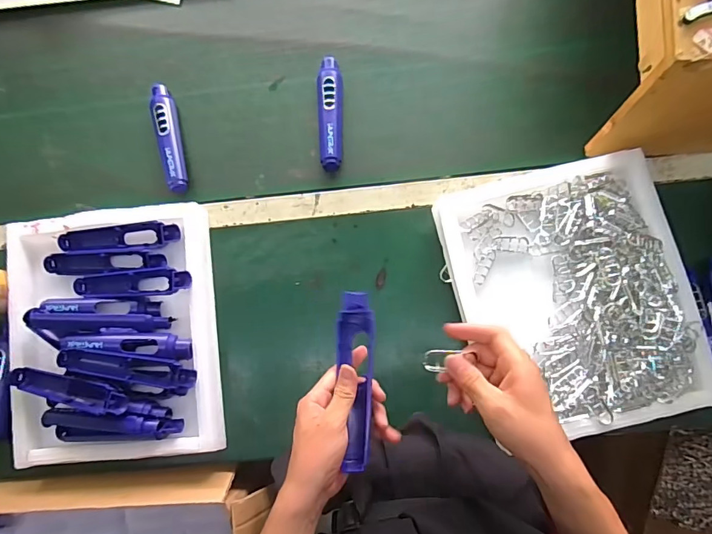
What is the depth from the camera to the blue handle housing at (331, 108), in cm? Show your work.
Edge pixels: (329, 56), (329, 173)
Real span parallel to the image plane ≈ 17.7 cm
Span in pixels = 173 - 56 = 117 px
Focal length ≈ 440 px
Depth = focal length × real span / span in pixels = 440 × 17.7 / 117 = 66.6 cm
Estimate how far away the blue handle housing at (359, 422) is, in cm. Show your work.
Edge pixels: (356, 292), (355, 474)
Real span parallel to the image plane ≈ 17.8 cm
Span in pixels = √((356 - 355)² + (474 - 292)²) = 182 px
Depth = focal length × real span / span in pixels = 440 × 17.8 / 182 = 43.0 cm
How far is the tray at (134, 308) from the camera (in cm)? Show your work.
Edge pixels: (116, 208), (116, 460)
Real span parallel to the image plane ≈ 35.8 cm
Span in pixels = 460 - 208 = 252 px
Depth = focal length × real span / span in pixels = 440 × 35.8 / 252 = 62.5 cm
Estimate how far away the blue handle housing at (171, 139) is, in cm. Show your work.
Edge pixels: (159, 83), (178, 194)
Real span parallel to the image plane ≈ 17.1 cm
Span in pixels = √((178 - 159)² + (194 - 83)²) = 113 px
Depth = focal length × real span / span in pixels = 440 × 17.1 / 113 = 66.6 cm
